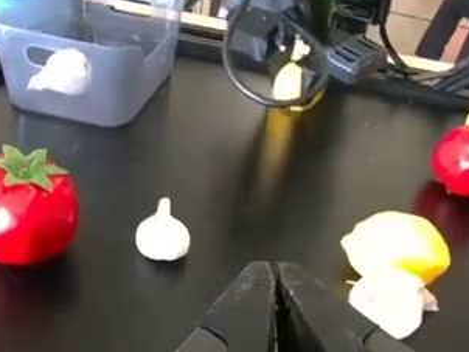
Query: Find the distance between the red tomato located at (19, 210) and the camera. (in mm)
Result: ~282 mm.
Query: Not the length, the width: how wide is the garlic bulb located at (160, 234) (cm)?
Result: ~3.1 cm.
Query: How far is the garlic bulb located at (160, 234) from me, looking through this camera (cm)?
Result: ~32.8 cm.
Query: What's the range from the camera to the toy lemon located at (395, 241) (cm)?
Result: ~32.6 cm.
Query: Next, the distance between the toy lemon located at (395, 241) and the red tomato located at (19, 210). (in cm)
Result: ~23.1 cm.
